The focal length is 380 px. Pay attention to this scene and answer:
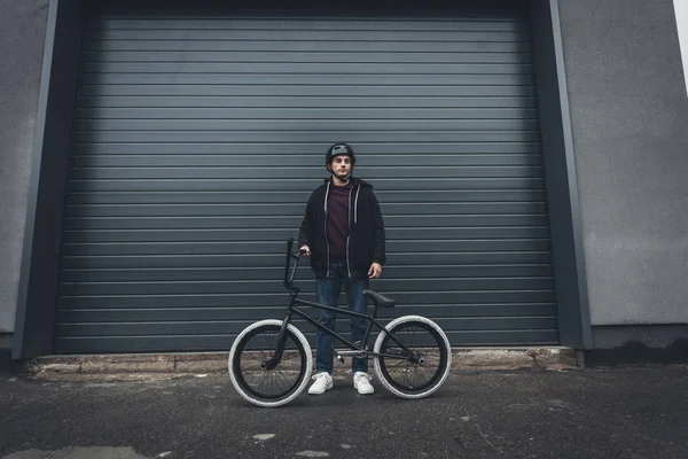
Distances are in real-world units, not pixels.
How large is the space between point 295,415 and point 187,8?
5032mm

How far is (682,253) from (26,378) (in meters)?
7.08

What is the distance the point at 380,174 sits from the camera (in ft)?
15.5

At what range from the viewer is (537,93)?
495 cm

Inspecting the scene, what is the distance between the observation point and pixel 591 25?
15.2 ft

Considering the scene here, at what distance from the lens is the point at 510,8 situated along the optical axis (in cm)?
516

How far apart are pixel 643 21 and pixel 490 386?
15.3 feet

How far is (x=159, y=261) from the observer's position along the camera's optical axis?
14.8 feet

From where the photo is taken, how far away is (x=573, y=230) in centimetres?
424

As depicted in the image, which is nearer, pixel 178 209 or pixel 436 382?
pixel 436 382

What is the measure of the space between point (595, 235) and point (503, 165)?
4.25ft

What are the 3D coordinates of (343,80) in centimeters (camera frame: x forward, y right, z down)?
(495, -1, -191)

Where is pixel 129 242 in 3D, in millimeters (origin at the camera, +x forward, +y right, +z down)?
(4539, -2537, 156)

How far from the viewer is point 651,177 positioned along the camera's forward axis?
14.3ft

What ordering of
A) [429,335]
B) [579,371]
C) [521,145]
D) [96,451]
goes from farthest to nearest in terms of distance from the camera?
1. [521,145]
2. [579,371]
3. [429,335]
4. [96,451]

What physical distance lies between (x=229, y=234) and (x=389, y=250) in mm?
1913

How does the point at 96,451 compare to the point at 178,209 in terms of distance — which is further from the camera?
the point at 178,209

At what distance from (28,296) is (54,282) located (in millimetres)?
382

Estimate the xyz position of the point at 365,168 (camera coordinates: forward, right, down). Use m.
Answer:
(4.75, 0.26, -0.76)

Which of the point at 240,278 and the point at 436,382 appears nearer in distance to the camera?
the point at 436,382

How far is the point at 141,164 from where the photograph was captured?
4680mm

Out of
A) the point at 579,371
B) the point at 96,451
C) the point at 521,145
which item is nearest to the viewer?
the point at 96,451

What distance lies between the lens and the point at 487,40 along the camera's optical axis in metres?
5.09
